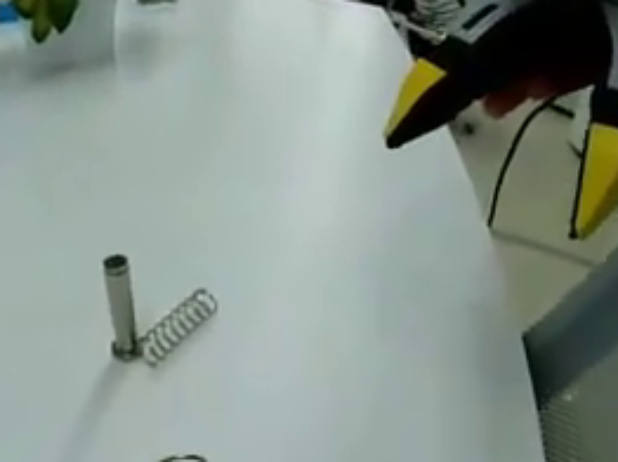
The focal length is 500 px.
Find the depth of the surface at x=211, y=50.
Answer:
roughly 0.76 m
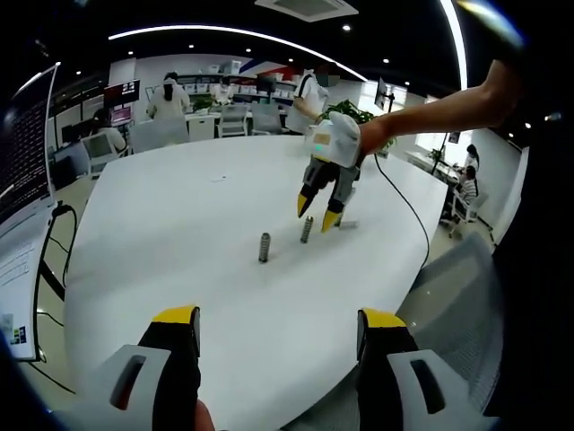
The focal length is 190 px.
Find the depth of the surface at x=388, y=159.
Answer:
roughly 1.36 m
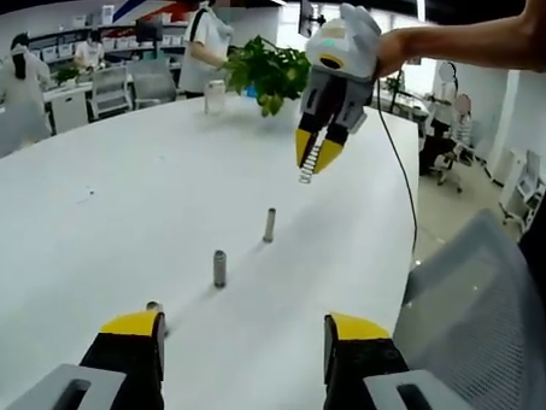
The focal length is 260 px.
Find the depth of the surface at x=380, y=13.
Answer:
roughly 4.15 m
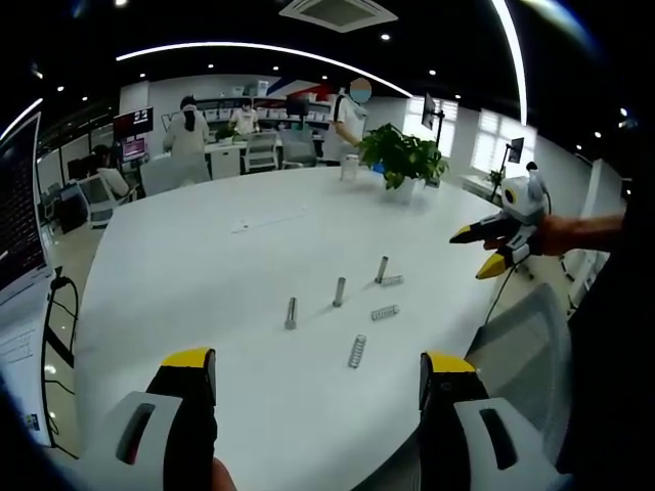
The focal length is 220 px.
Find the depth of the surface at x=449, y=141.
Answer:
roughly 4.44 m
